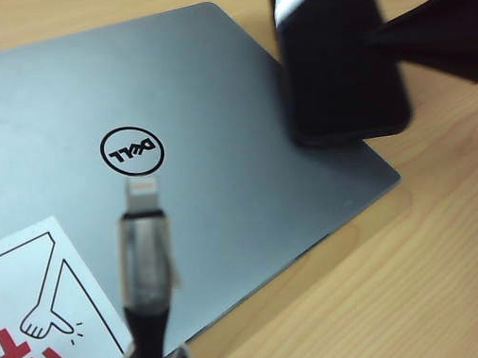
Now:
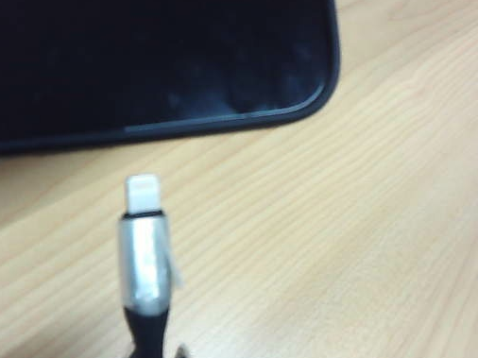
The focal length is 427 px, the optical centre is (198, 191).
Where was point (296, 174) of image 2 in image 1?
[400, 304]
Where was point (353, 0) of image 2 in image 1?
[425, 146]
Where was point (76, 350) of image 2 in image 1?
out of view
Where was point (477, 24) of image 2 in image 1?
out of view
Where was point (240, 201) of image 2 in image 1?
[361, 331]
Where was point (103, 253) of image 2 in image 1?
out of view
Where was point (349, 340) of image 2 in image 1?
out of view
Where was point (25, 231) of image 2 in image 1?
out of view
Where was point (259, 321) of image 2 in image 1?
out of view
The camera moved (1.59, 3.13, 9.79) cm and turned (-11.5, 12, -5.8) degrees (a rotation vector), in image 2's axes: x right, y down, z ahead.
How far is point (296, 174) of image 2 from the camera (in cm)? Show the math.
Match in image 1: (400, 304)
Lens distortion: small
With the camera's turn undone = (400, 304) rotated by (11.5, -12, 5.8) degrees = (287, 225)
Parallax in y = 225 - 174 = 51 px
Pixels from centre = 225 - 191 = 34 px
Depth = (focal length × move down - pixels from centre × move ahead) / parallax = (427 × 3.13 - 34 × 9.79) / 51 = (1336.51 - 332.86) / 51 = 1003.65 / 51 = 19.7 cm
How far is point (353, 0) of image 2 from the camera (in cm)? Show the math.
Match in image 1: (425, 146)
Lens distortion: small
With the camera's turn undone = (425, 146) rotated by (11.5, -12, 5.8) degrees = (333, 82)
Parallax in y = 82 - 0 = 82 px
Pixels from centre = 82 - 191 = -109 px
Depth = (focal length × move down - pixels from centre × move ahead) / parallax = (427 × 3.13 - (-109) × 9.79) / 82 = (1336.51 - (-1067.11)) / 82 = 2403.62 / 82 = 29.3 cm
